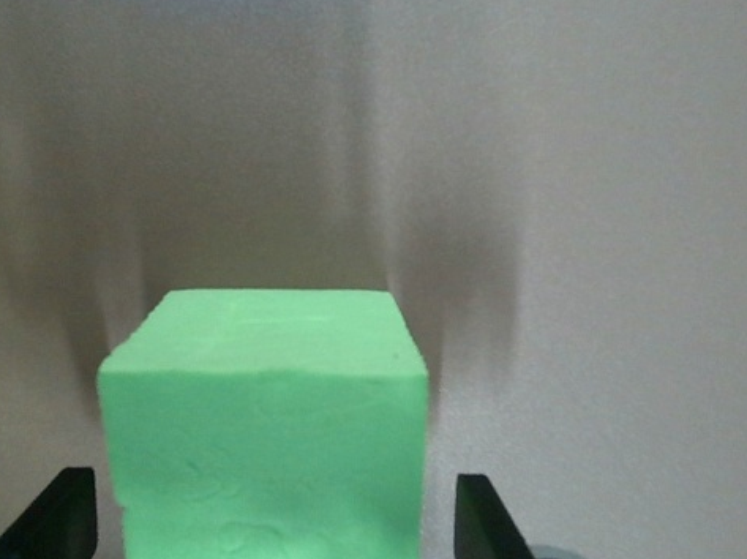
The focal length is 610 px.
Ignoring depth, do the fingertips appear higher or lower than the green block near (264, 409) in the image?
Lower
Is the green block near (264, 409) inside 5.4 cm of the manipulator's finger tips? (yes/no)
No
